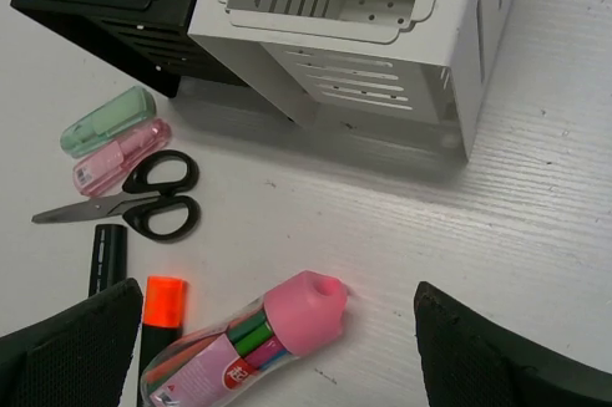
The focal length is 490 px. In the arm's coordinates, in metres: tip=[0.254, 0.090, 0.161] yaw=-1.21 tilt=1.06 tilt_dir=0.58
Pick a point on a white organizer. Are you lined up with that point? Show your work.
White organizer: pixel (369, 31)
Spot straight below the gripper: (379, 298)
Offset right in the picture: about 0.027 m (as if seen from straight overhead; perspective puts the point's pixel left of the landing spot)
Offset up in the picture: about 0.090 m
Picture right, in the arm's axes = (cos(yaw), sin(yaw)) = (cos(-1.21), sin(-1.21)) = (0.353, -0.936)
Picture up, in the arm's axes = (-sin(yaw), cos(yaw)) = (0.936, 0.353)
Move = offset right * picture right + offset up * picture up = 0.027 * (0.353, -0.936) + 0.090 * (0.936, 0.353) = (0.094, 0.006) m
New position = tip + move = (0.254, 0.090) + (0.094, 0.006) = (0.348, 0.096) m
Distance to move = sqrt(0.094^2 + 0.006^2) = 0.094 m
Lined up (within 0.02 m)? 0.094 >= 0.02, so no
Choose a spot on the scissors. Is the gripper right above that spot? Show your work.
Scissors: pixel (142, 199)
Spot straight below the gripper: (379, 298)
Offset right in the picture: about -0.170 m
Offset up in the picture: about 0.071 m
Picture right, in the arm's axes = (cos(yaw), sin(yaw)) = (cos(-1.21), sin(-1.21)) = (0.353, -0.936)
Picture up, in the arm's axes = (-sin(yaw), cos(yaw)) = (0.936, 0.353)
Move = offset right * picture right + offset up * picture up = -0.170 * (0.353, -0.936) + 0.071 * (0.936, 0.353) = (0.006, 0.184) m
New position = tip + move = (0.254, 0.090) + (0.006, 0.184) = (0.260, 0.274) m
Distance to move = sqrt(0.006^2 + 0.184^2) = 0.184 m
Lined up (within 0.02 m)? 0.184 >= 0.02, so no
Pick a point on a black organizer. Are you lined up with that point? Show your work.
Black organizer: pixel (131, 13)
Spot straight below the gripper: (379, 298)
Offset right in the picture: about -0.080 m
Offset up in the picture: about 0.123 m
Picture right, in the arm's axes = (cos(yaw), sin(yaw)) = (cos(-1.21), sin(-1.21)) = (0.353, -0.936)
Picture up, in the arm's axes = (-sin(yaw), cos(yaw)) = (0.936, 0.353)
Move = offset right * picture right + offset up * picture up = -0.080 * (0.353, -0.936) + 0.123 * (0.936, 0.353) = (0.087, 0.118) m
New position = tip + move = (0.254, 0.090) + (0.087, 0.118) = (0.341, 0.208) m
Distance to move = sqrt(0.087^2 + 0.118^2) = 0.147 m
Lined up (within 0.02 m)? 0.147 >= 0.02, so no
